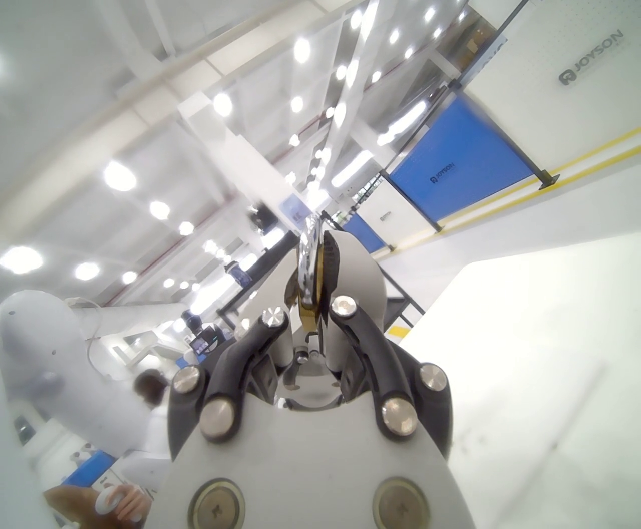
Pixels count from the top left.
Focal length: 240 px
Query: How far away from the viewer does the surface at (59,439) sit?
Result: 323 centimeters, roughly.
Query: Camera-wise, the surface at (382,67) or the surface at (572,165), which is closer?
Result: The closer one is the surface at (572,165).
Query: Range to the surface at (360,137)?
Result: I'd say 582 centimeters.
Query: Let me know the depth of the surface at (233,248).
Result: That's 646 centimeters.
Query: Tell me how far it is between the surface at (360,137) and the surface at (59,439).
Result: Looks like 795 centimeters.
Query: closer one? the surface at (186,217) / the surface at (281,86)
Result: The surface at (281,86), it seems.
